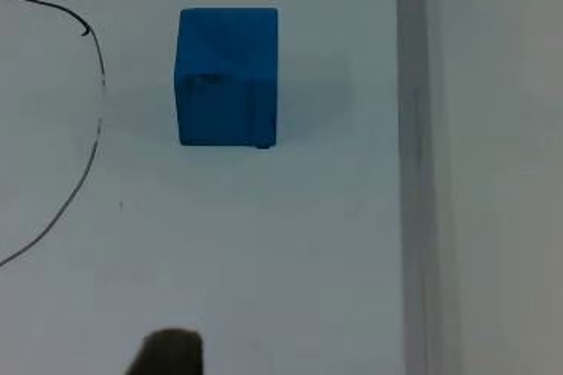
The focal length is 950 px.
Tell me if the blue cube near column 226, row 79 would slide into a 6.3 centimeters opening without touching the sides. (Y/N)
Y

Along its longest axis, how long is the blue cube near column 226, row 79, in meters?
Around 0.07 meters

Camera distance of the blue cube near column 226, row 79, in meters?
Around 0.45 meters

